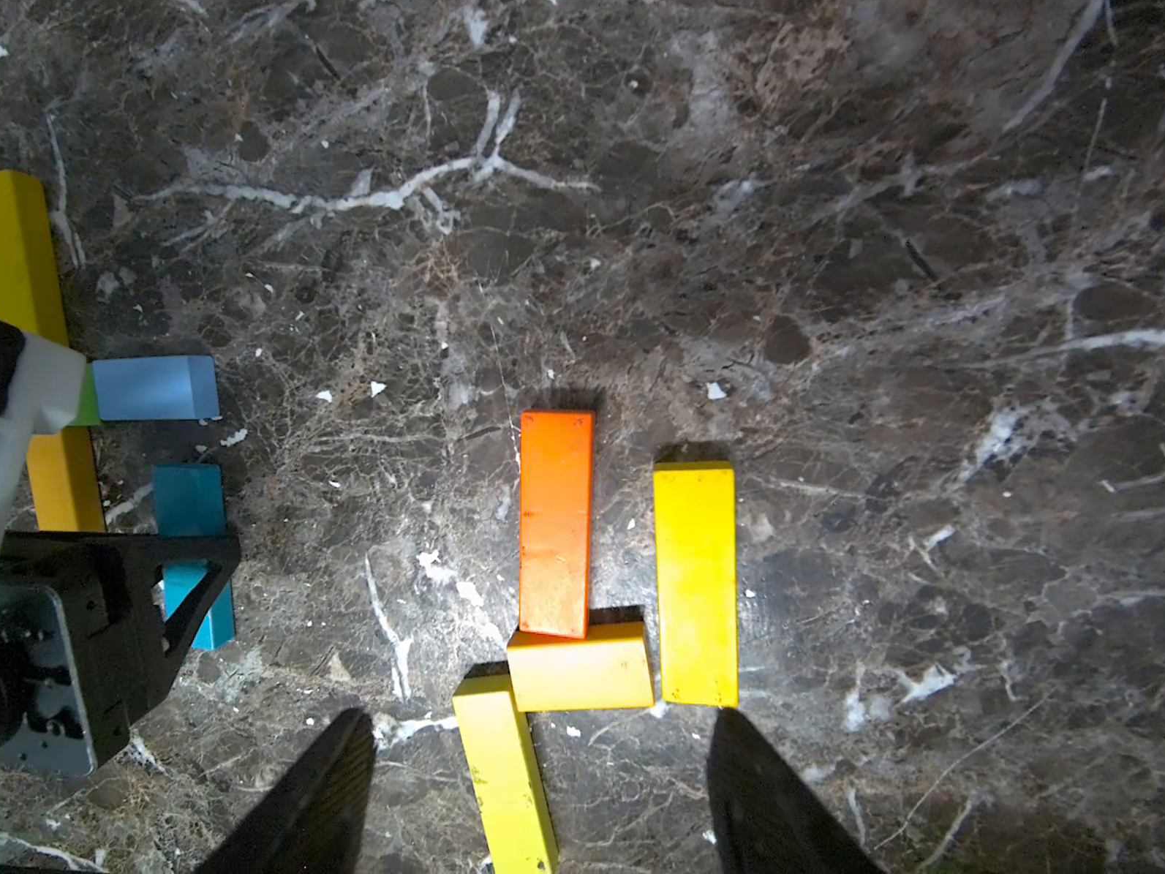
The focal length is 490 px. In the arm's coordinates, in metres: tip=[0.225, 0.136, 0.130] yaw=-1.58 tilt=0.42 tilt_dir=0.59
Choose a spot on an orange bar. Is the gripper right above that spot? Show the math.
Orange bar: at (555, 521)
Where the gripper would land: (608, 534)
Offset right in the image ~ -0.020 m
Offset up in the image ~ 0.008 m
Image right, in the arm's axes = (cos(yaw), sin(yaw)) = (cos(-1.58), sin(-1.58)) = (-0.009, -1.000)
Image up, in the arm's axes = (-sin(yaw), cos(yaw)) = (1.000, -0.009)
Move = offset right * image right + offset up * image up = -0.020 * (-0.009, -1.000) + 0.008 * (1.000, -0.009) = (0.008, 0.020) m
Target = tip + move = (0.225, 0.136) + (0.008, 0.020) = (0.233, 0.156) m
Distance to move = sqrt(0.008**2 + 0.020**2) = 0.022 m
Lined up (within 0.02 m)? 0.022 >= 0.02, so no
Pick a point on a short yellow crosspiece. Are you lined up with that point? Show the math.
Short yellow crosspiece: at (577, 667)
Where the gripper would land: (608, 534)
Offset right in the image ~ -0.011 m
Offset up in the image ~ -0.051 m
Image right, in the arm's axes = (cos(yaw), sin(yaw)) = (cos(-1.58), sin(-1.58)) = (-0.009, -1.000)
Image up, in the arm's axes = (-sin(yaw), cos(yaw)) = (1.000, -0.009)
Move = offset right * image right + offset up * image up = -0.011 * (-0.009, -1.000) + (-0.051) * (1.000, -0.009) = (-0.051, 0.011) m
Target = tip + move = (0.225, 0.136) + (-0.051, 0.011) = (0.174, 0.147) m
Distance to move = sqrt((-0.051)**2 + 0.011**2) = 0.052 m
Lined up (within 0.02 m)? 0.052 >= 0.02, so no
